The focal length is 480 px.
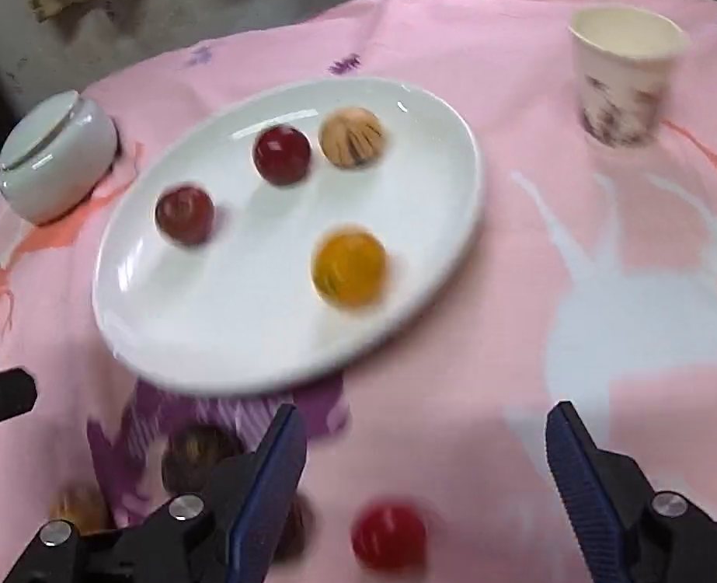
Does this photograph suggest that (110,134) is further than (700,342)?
Yes

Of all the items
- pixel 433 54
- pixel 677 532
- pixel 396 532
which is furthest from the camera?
pixel 433 54

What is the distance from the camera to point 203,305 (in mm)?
281

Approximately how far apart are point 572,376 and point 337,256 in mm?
123

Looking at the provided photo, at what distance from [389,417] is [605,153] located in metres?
0.211

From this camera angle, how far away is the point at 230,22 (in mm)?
933

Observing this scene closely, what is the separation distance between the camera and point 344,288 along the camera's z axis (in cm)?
22.4

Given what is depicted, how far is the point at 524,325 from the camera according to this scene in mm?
222

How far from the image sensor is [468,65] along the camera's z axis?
34.9cm

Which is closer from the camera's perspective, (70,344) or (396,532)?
(396,532)

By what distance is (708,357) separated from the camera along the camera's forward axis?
177 mm

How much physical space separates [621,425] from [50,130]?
48.5 centimetres

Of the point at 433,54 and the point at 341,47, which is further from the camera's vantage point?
the point at 341,47

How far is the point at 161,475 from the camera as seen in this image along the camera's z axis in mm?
208

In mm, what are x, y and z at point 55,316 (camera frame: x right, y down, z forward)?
(-239, 19, 319)

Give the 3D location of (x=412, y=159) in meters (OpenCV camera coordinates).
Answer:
(0.034, -0.086, 0.302)

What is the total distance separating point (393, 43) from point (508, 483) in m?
0.376

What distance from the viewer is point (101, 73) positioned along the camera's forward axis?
1057 mm

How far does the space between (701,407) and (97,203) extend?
0.473m

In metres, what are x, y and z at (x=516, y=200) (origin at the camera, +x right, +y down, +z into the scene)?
(0.092, -0.054, 0.266)

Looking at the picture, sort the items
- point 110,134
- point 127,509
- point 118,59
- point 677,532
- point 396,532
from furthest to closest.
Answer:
point 118,59, point 110,134, point 127,509, point 396,532, point 677,532

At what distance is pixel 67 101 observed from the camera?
0.380 m

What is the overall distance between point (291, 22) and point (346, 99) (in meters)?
0.743
